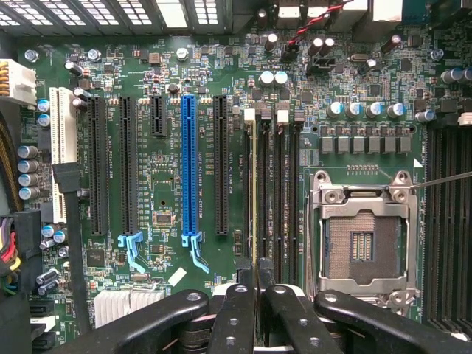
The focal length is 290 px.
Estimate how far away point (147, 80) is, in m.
0.197
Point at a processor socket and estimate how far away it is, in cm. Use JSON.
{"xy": [363, 225], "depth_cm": 19.8}
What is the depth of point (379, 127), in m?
0.199
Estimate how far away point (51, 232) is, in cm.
19.2
